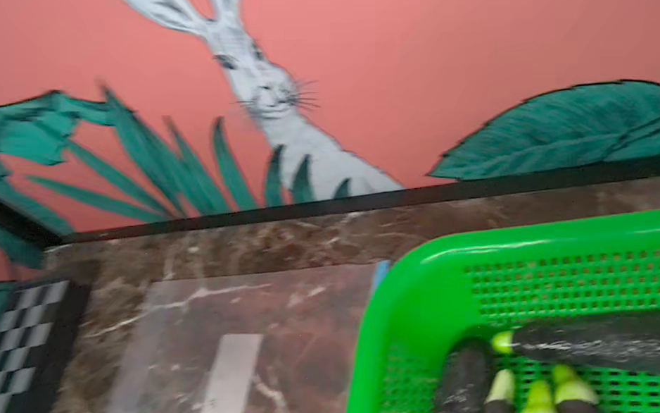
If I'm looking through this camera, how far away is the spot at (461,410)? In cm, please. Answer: 30.2 cm
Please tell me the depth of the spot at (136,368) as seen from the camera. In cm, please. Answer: 55.3 cm
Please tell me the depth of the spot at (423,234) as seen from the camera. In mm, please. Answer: 453 mm
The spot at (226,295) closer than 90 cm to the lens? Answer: Yes
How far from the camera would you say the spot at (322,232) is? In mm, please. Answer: 521 mm
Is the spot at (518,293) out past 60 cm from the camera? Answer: No
